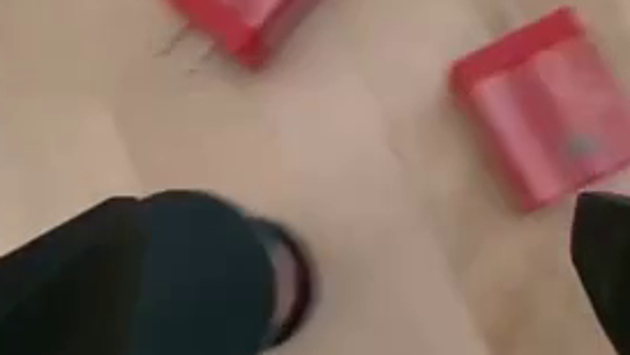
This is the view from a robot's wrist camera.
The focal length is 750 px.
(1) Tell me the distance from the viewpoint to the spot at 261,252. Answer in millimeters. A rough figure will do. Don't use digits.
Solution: One hundred seventy-three millimetres
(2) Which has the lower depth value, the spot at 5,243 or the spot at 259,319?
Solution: The spot at 259,319
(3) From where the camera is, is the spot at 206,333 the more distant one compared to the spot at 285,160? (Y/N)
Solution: N
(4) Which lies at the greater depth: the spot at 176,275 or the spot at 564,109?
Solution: The spot at 564,109
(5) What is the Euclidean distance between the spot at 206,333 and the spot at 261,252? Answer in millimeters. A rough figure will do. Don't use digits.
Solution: Twenty-two millimetres
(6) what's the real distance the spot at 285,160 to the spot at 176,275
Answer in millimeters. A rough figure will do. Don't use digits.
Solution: One hundred eight millimetres
